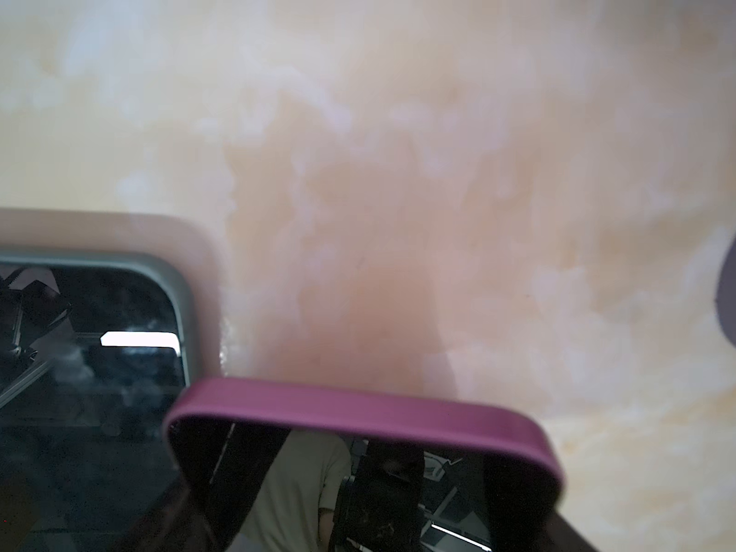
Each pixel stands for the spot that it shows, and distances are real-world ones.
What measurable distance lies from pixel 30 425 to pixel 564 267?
0.494ft

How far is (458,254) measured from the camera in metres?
0.09

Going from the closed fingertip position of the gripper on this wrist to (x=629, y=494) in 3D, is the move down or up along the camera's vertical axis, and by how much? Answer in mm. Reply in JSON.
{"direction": "down", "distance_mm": 29}

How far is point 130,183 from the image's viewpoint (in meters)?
0.07

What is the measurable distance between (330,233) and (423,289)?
30 mm

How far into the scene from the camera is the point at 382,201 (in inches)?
3.12

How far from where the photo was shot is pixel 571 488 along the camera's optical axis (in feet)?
0.40

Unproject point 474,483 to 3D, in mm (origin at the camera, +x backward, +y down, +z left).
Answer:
(-77, 47, -26)

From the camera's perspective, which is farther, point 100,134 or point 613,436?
point 613,436

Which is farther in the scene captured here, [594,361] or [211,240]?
[594,361]

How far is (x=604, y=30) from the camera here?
0.07 metres

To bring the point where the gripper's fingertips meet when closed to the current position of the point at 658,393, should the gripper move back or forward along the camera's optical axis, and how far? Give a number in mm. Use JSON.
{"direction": "forward", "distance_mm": 19}

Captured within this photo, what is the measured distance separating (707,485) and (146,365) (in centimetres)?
20.6

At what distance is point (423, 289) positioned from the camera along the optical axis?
0.09 meters

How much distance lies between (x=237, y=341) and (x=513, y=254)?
8.1 centimetres

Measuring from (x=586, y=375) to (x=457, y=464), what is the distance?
2.11 inches

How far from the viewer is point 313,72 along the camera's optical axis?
0.07 metres

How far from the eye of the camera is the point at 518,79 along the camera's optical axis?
0.246ft

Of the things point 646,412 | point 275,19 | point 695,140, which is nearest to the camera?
point 275,19

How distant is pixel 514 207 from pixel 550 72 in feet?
0.10

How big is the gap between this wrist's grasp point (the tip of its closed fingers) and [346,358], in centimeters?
2.8

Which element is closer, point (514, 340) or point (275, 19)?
point (275, 19)

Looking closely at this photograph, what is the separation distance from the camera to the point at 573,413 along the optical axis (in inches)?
4.35

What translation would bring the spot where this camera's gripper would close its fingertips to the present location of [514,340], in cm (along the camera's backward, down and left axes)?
(-0.4, -3.2, -5.2)

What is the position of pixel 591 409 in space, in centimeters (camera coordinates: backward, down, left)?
(-11.1, 4.3, -7.6)

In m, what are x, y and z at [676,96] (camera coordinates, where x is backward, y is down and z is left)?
(-0.081, -0.041, -0.075)

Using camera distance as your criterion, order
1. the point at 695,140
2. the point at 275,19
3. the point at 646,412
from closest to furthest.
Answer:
the point at 275,19
the point at 695,140
the point at 646,412
